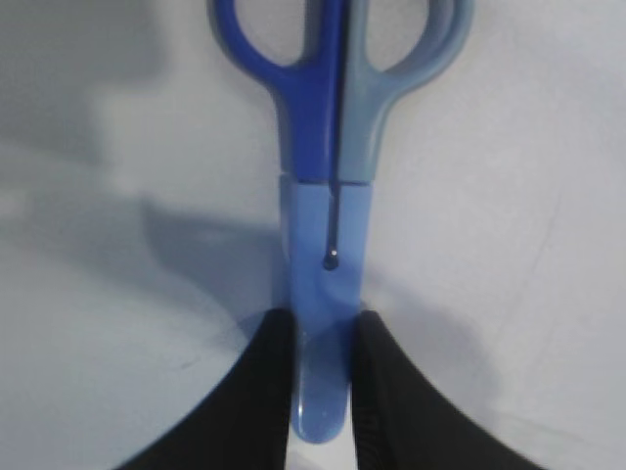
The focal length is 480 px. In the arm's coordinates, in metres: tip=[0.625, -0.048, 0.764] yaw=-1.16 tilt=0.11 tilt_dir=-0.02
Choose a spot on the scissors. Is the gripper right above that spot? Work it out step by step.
Scissors: at (333, 147)
Going straight down, the gripper lands at: (322, 345)
Error right in the picture ≈ 0.001 m
Error up in the picture ≈ 0.051 m
Picture right, in the arm's axes = (cos(yaw), sin(yaw)) = (cos(-1.16), sin(-1.16)) = (0.399, -0.917)
Picture up, in the arm's axes = (-sin(yaw), cos(yaw)) = (0.917, 0.399)
Move = error right × picture right + error up × picture up = 0.001 × (0.399, -0.917) + 0.051 × (0.917, 0.399) = (0.047, 0.019) m
New position = tip + move = (0.625, -0.048) + (0.047, 0.019) = (0.672, -0.029) m
Length of the move = √(0.047² + 0.019²) = 0.051 m
Lined up (within 0.02 m)? 0.051 ≥ 0.02, so no
